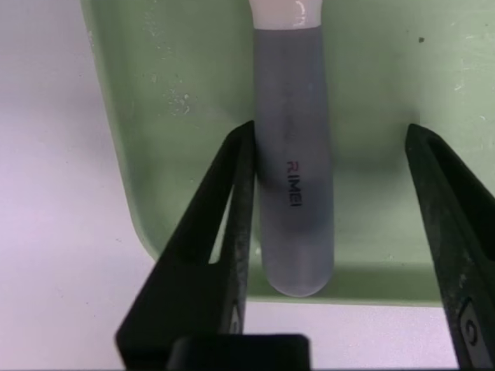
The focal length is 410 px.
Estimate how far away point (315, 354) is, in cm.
17.3
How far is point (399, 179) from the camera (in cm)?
13.2
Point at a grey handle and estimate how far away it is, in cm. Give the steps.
Pixel: (293, 143)
Edges: (258, 164), (331, 160)
Apparent span = √((331 - 258)² + (164 - 160)²) = 73 px
True span ≈ 2.2 cm
Depth = focal length · true span / apparent span = 410 · 2.2 / 73 = 12.4 cm
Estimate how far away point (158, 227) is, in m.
0.144
